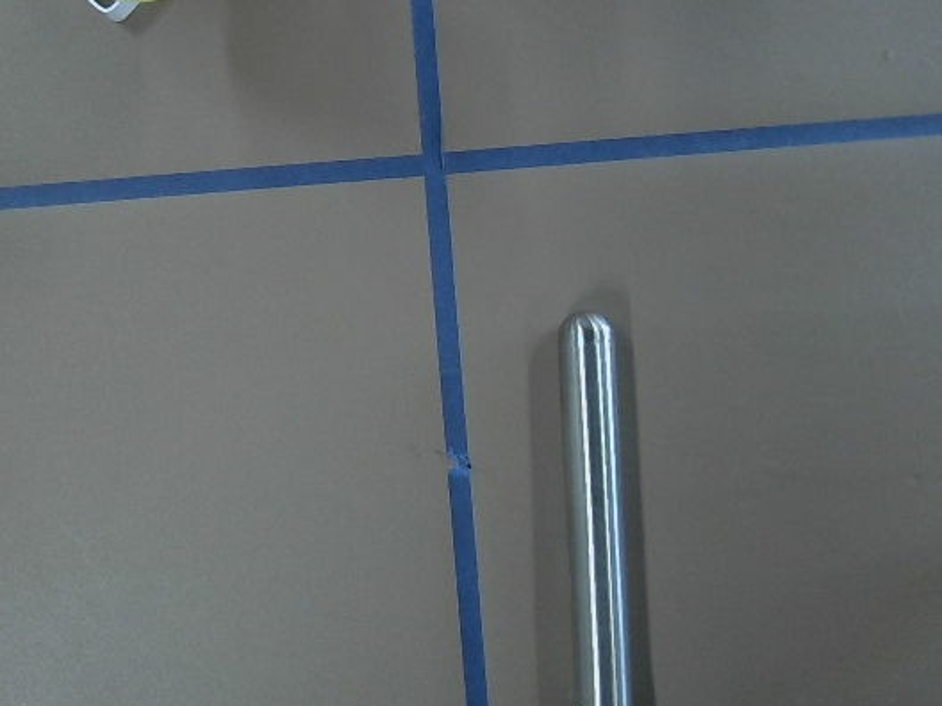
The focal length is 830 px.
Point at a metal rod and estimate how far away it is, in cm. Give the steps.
Location: (596, 517)
Edges: (569, 514), (623, 511)
Apparent span = sqrt((623 - 569)^2 + (514 - 511)^2) = 54 px
Actual span: about 2.3 cm
Distance from the camera = focal length * actual span / apparent span = 830 * 2.3 / 54 = 35.4 cm
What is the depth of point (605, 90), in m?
0.370
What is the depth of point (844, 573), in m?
0.376
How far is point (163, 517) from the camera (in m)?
0.376
